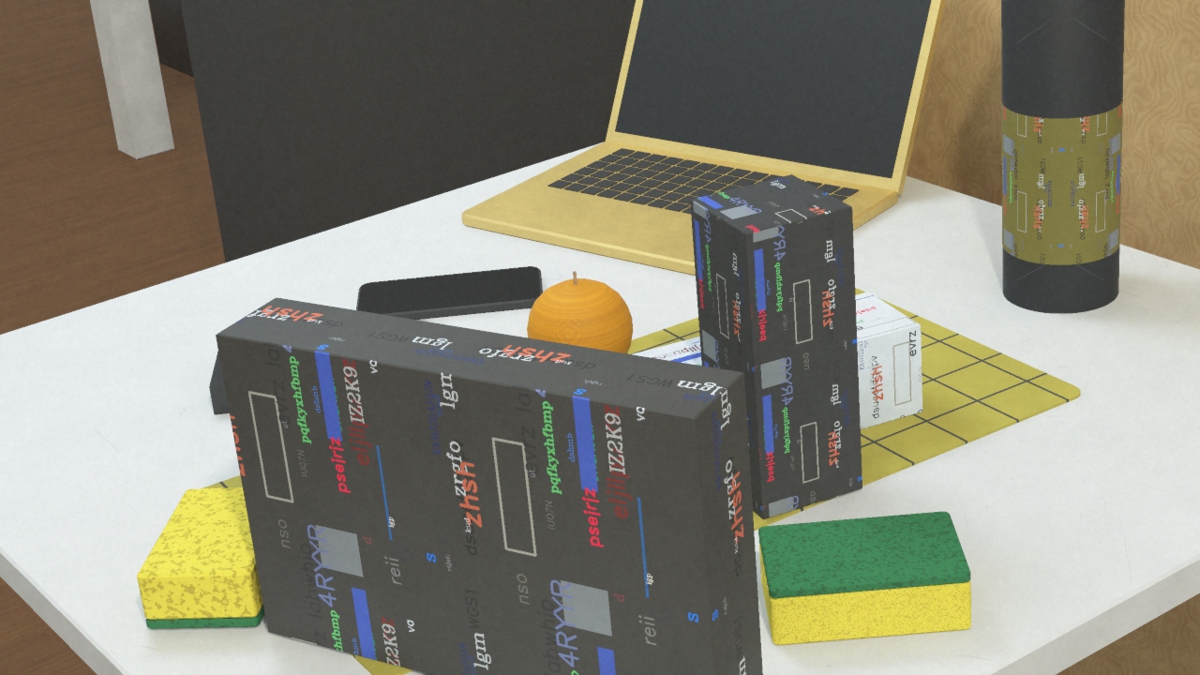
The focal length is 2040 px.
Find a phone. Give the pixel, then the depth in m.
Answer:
[453, 293], 1.660 m

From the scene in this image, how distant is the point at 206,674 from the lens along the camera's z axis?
1.188 m

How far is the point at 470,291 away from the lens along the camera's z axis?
5.454 feet

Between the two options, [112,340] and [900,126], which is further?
[900,126]

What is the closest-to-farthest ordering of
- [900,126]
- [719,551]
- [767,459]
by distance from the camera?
[719,551] < [767,459] < [900,126]

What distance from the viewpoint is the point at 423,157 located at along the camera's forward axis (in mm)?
2643

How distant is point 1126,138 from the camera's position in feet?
5.578

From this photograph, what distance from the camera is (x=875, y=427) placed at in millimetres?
1395

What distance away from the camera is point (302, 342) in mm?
1118

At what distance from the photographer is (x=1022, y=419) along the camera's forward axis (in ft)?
4.561

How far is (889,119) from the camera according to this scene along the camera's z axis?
178.9cm

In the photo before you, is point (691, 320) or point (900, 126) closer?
point (691, 320)

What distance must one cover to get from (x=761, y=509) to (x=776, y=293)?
0.145m

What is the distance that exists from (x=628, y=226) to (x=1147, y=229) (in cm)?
43.6

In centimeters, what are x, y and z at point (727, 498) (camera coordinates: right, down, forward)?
(6.5, 8.2, 104.0)

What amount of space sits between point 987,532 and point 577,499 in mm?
327

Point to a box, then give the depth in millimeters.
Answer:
(492, 497), 1083 millimeters

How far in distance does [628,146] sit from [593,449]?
37.11 inches

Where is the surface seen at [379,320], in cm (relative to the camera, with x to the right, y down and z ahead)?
(-12.3, -1.0, 113.8)
